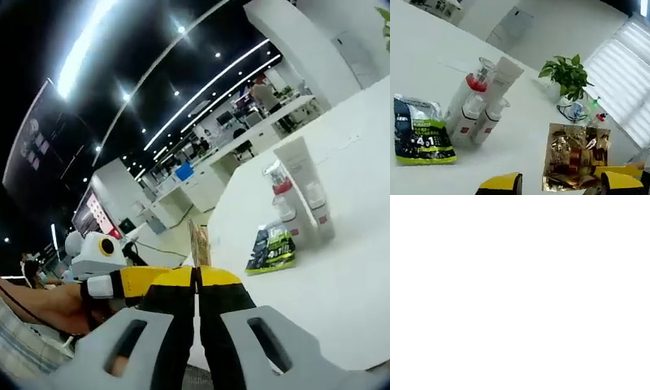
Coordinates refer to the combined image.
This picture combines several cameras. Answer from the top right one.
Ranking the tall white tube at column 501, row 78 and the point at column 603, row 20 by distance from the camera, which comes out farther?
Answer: the point at column 603, row 20
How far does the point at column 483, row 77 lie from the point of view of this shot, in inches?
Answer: 11.1in
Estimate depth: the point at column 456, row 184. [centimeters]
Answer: 22.9cm
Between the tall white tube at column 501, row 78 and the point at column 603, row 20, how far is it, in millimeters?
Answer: 2927mm
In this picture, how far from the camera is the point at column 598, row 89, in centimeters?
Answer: 232.0cm
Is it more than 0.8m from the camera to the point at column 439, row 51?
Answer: no
